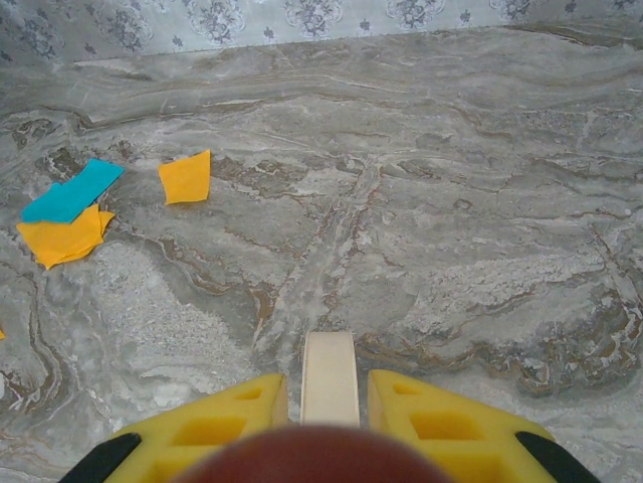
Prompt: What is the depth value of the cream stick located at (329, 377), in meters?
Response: Looks like 0.092 meters.

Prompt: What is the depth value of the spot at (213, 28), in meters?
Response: Looks like 0.471 meters.

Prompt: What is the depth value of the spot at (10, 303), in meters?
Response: Looks like 0.312 meters.

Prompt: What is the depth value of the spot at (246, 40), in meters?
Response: Looks like 0.482 meters.

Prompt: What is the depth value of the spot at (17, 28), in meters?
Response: Looks like 0.476 meters.

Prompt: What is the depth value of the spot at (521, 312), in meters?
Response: Looks like 0.267 meters.

